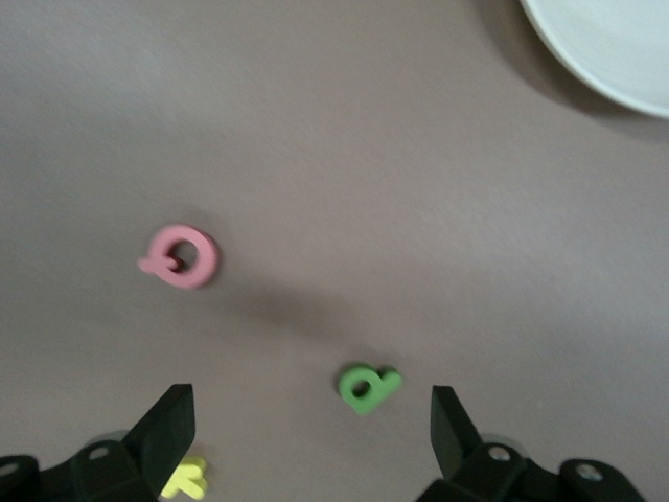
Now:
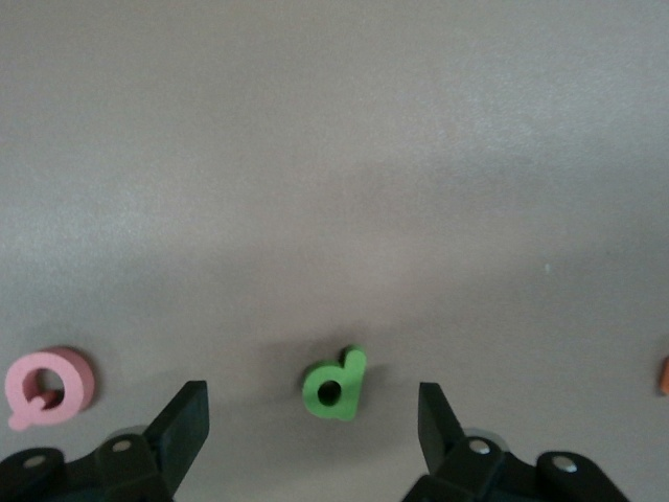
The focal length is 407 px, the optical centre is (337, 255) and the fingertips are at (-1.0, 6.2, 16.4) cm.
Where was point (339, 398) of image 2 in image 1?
[368, 395]
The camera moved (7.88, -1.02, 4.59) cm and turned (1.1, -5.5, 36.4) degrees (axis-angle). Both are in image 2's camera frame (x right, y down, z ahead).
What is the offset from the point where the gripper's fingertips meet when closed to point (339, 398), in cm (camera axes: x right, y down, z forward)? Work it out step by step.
Same point in image 1: (368, 395)
Lens distortion: small
With the camera's turn undone = (368, 395) rotated by (-1.1, 5.5, -36.4) degrees = (488, 347)
Disparity in x = 488 - 339 = 149 px
Pixels from centre = 488 - 337 = 151 px
Depth = (focal length · move right - pixels from centre · move ahead) / disparity = (407 · 7.88 - 151 · 4.59) / 149 = (3207.16 - 693.09) / 149 = 2514.07 / 149 = 16.9 cm
Right of the camera = (x - centre x) · depth / focal length = (339 - 337) · 16.9 / 407 = 0.1 cm
Down from the camera = (y - centre y) · depth / focal length = (398 - 255) · 16.9 / 407 = 5.9 cm
Offset = (right, down, depth) - fingertips = (0.1, 5.9, 16.9) - (-1.0, 6.2, 16.4) = (1.1, -0.3, 0.5) cm
Would the fingertips close on that exact spot? yes
